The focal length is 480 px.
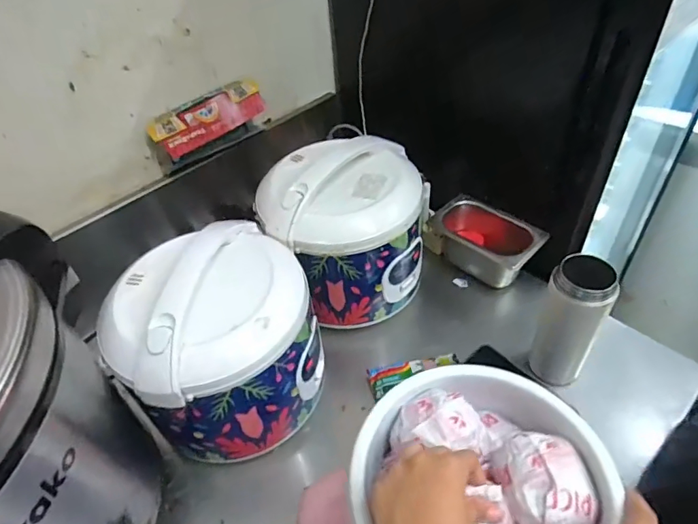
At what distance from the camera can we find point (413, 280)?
2.500 ft

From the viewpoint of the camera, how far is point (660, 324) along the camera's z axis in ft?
4.117

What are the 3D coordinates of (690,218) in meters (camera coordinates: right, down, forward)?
(0.801, -0.101, 1.116)

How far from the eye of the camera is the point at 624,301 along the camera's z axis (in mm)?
1295

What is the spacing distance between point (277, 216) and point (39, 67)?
1.159ft

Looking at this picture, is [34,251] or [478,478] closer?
[478,478]

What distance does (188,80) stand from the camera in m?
0.762

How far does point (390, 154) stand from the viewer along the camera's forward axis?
0.751 m

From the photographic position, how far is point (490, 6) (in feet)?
2.258

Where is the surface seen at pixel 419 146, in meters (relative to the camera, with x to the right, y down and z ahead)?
(0.133, -0.218, 0.902)

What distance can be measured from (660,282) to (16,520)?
1.365m

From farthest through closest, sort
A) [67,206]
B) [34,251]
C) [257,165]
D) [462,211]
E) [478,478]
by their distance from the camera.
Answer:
[257,165], [462,211], [67,206], [34,251], [478,478]

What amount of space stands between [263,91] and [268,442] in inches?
24.06

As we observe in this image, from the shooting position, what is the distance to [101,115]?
27.23 inches

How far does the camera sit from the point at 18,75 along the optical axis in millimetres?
598

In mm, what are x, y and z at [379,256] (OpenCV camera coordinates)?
(43, -7, 677)

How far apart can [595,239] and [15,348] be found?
122.9cm

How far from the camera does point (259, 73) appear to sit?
2.809ft

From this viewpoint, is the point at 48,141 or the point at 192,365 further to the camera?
the point at 48,141

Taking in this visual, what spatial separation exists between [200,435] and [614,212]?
108.2cm

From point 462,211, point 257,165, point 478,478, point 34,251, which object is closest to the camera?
point 478,478

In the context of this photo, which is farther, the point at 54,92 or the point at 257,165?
the point at 257,165

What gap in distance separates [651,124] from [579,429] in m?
0.892
